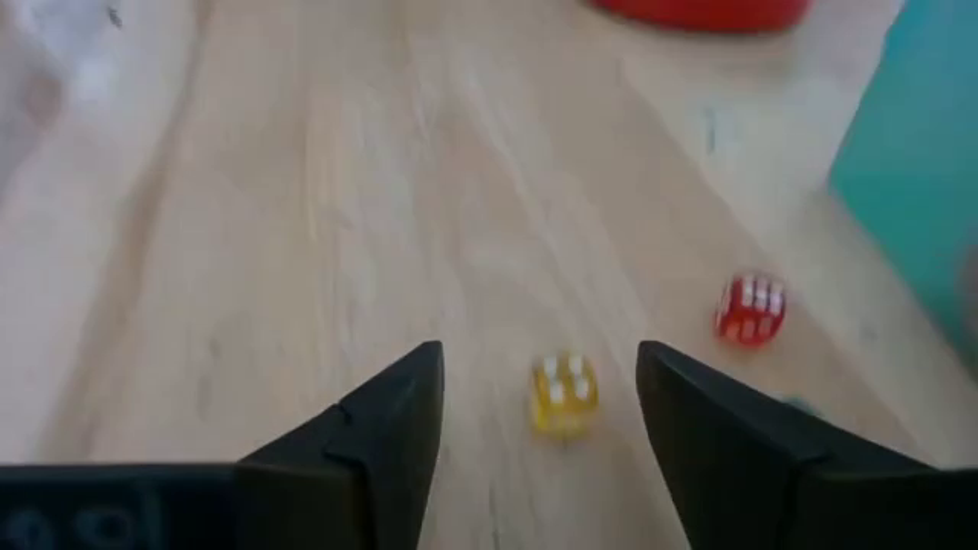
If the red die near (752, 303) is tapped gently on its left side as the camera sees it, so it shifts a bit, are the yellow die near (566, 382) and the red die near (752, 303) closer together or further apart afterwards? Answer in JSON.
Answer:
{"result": "further apart"}
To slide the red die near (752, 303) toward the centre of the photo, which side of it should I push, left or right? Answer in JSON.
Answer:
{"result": "right"}
